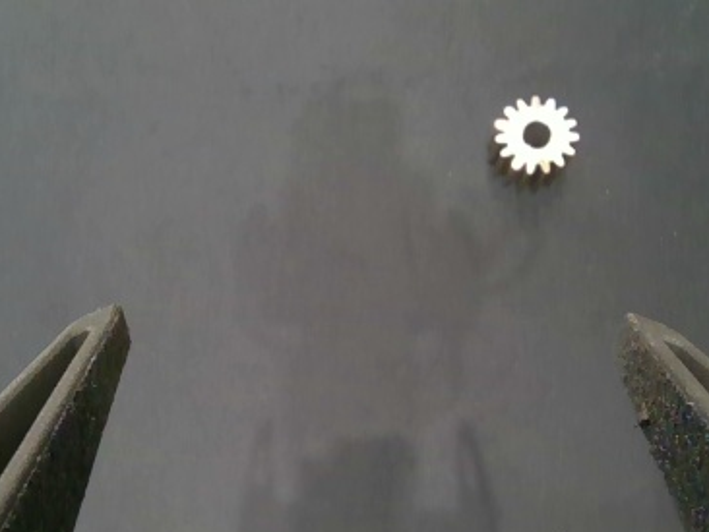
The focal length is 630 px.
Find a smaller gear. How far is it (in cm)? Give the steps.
Location: (537, 136)
Endpoints: (495, 146), (574, 127)
Apparent span = √((574 - 495)² + (146 - 127)²) = 81 px
Physical span ≈ 4.2 cm
Depth = focal length · physical span / apparent span = 630 · 4.2 / 81 = 32.7 cm
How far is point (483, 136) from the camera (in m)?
0.35
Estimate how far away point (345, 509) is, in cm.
33.9
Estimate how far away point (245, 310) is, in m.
0.35
